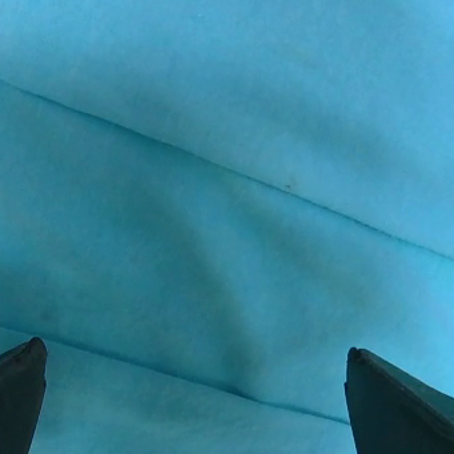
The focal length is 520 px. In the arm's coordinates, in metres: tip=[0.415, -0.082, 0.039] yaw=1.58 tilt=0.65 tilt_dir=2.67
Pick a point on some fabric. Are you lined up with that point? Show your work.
Fabric: pixel (215, 181)
Where the gripper would land if it went straight down: (173, 326)
Offset right in the picture ≈ 0.013 m
Offset up in the picture ≈ 0.046 m
Picture right, in the arm's axes = (cos(yaw), sin(yaw)) = (cos(1.58), sin(1.58)) = (-0.009, 1.000)
Picture up, in the arm's axes = (-sin(yaw), cos(yaw)) = (-1.000, -0.009)
Move = offset right × picture right + offset up × picture up = 0.013 × (-0.009, 1.000) + 0.046 × (-1.000, -0.009) = (-0.046, 0.013) m
Goal = tip + move = (0.415, -0.082) + (-0.046, 0.013) = (0.369, -0.069) m
Length of the move = √((-0.046)² + 0.013²) = 0.048 m
Lined up (within 0.02 m)? 0.048 ≥ 0.02, so no
